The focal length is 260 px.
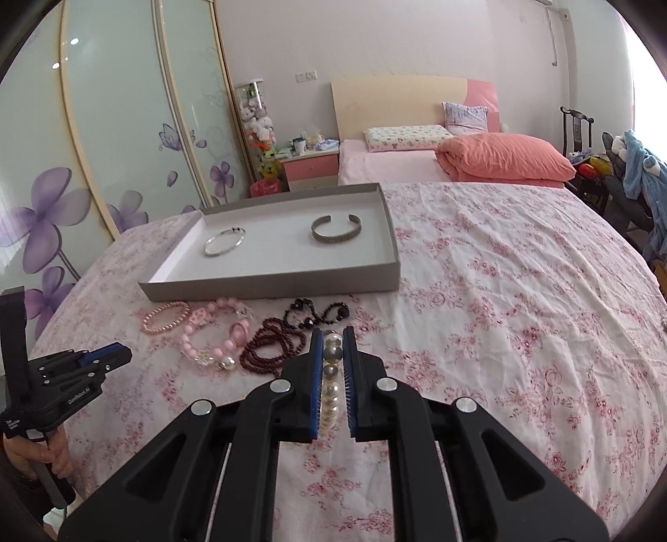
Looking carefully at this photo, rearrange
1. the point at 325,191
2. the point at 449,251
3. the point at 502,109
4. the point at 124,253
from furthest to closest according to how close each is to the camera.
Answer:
the point at 502,109, the point at 124,253, the point at 325,191, the point at 449,251

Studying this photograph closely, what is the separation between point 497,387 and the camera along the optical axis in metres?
0.149

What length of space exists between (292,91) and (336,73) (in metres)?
0.405

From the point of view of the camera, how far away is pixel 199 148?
1.440 metres

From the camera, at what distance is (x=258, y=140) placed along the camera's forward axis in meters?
1.924

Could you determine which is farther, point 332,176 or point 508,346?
point 332,176

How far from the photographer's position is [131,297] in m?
0.310

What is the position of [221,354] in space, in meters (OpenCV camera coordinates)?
(-0.101, 0.075, 0.209)

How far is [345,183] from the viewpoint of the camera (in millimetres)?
1306

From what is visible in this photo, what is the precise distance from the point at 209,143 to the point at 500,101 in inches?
100.28

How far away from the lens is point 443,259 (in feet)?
0.891

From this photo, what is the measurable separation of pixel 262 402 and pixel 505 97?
279.4 centimetres

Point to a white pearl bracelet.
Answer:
[330,387]

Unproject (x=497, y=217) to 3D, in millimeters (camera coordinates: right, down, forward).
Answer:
(248, -80, 325)

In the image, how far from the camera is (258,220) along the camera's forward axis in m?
0.409

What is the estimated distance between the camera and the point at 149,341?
238mm

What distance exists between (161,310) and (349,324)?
9.53 inches

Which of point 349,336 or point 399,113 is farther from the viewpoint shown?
point 399,113
